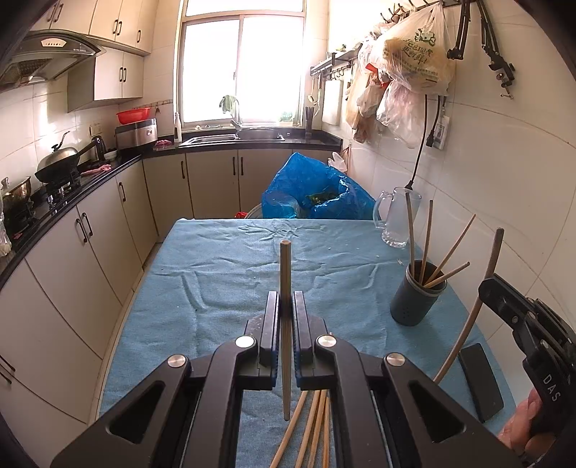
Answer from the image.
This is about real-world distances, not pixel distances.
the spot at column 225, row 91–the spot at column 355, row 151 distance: 1.3 m
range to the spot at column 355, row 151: 1.2 m
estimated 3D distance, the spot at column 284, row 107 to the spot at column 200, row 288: 1.9 m
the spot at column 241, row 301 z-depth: 0.4 m
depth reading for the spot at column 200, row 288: 0.4 m
